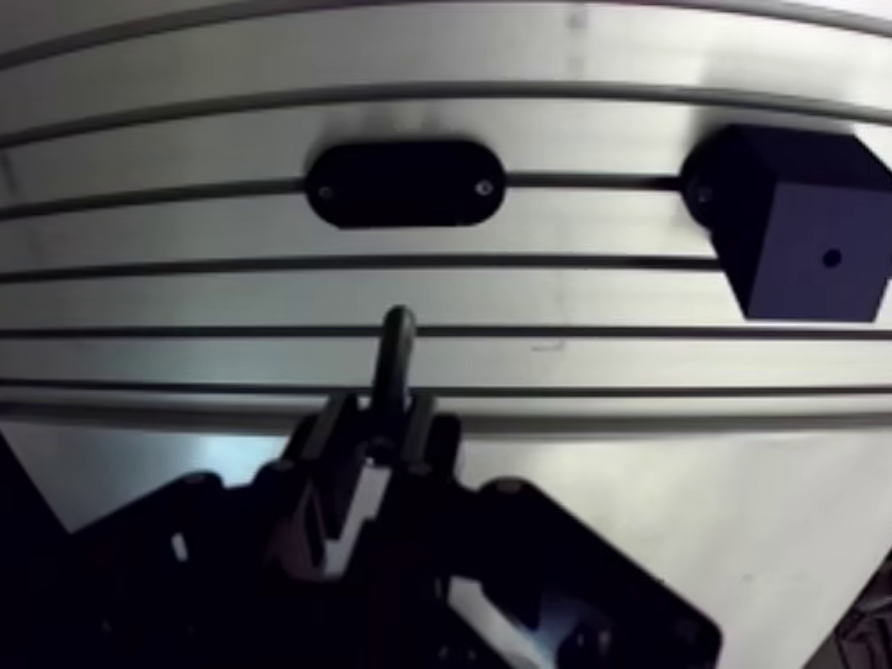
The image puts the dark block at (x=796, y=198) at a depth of 271 millimeters.
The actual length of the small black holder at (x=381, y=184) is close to 103 millimeters.
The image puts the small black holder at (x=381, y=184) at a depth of 327 millimeters.
